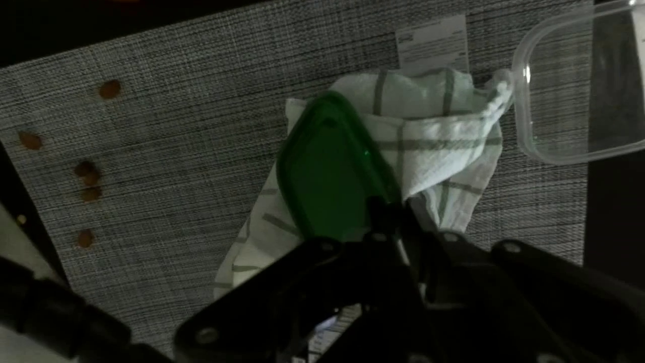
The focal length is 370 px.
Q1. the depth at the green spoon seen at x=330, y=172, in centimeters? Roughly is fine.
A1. The green spoon seen at x=330, y=172 sits about 20 cm away.

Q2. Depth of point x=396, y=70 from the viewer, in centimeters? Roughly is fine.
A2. Maybe 25 cm.

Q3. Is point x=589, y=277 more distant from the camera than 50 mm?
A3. Yes.

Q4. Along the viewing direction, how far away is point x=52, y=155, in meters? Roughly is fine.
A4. Roughly 0.30 m.

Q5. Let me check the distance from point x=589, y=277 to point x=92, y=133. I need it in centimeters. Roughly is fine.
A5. Around 32 cm, point to point.

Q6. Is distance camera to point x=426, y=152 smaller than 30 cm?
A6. Yes.

